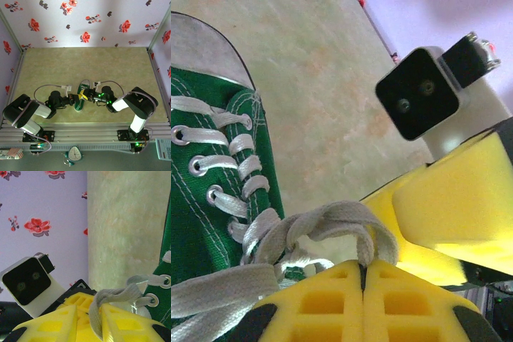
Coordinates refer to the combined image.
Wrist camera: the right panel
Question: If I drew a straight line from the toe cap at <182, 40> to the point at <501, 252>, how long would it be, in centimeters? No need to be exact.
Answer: Around 18cm.

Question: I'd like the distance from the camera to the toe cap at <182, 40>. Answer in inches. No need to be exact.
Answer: Around 6in.

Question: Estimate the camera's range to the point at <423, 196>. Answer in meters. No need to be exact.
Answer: Around 0.08m.

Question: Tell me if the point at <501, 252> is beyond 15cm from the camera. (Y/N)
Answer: N.

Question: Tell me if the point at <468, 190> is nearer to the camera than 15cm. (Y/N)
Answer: Y.

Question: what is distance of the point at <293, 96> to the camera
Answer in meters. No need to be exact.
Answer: Around 0.28m.

